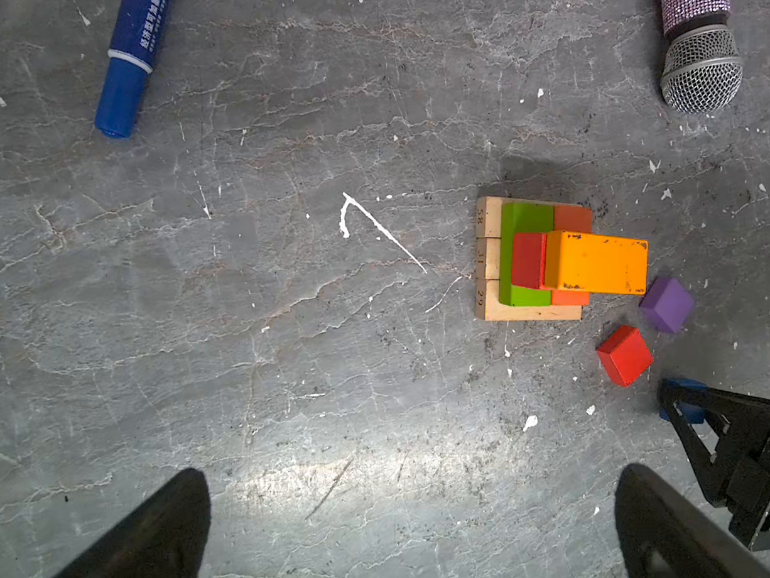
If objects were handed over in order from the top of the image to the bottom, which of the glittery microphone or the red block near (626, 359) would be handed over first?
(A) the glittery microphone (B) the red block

A

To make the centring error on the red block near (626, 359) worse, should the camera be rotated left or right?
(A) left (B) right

A

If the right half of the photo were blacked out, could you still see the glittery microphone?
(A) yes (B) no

B

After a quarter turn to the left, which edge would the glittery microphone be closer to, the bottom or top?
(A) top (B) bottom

A

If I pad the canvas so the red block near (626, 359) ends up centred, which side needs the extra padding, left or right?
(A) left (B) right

B

